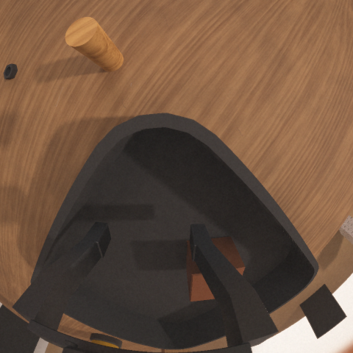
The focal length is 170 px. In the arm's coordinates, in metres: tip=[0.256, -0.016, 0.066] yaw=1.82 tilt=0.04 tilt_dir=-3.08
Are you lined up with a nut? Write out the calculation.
Nut: at (12, 71)
Going straight down, the gripper lands at: (151, 212)
Offset right in the picture ≈ -0.146 m
Offset up in the picture ≈ 0.151 m
Picture right, in the arm's axes = (cos(yaw), sin(yaw)) = (cos(1.82), sin(1.82)) = (-0.247, 0.969)
Picture up, in the arm's axes = (-sin(yaw), cos(yaw)) = (-0.969, -0.247)
Move = offset right * picture right + offset up * picture up = -0.146 * (-0.247, 0.969) + 0.151 * (-0.969, -0.247) = (-0.110, -0.179) m
New position = tip + move = (0.256, -0.016) + (-0.110, -0.179) = (0.146, -0.195) m
Length of the move = sqrt((-0.110)^2 + (-0.179)^2) = 0.210 m
Lined up (within 0.02 m)? 0.210 >= 0.02, so no
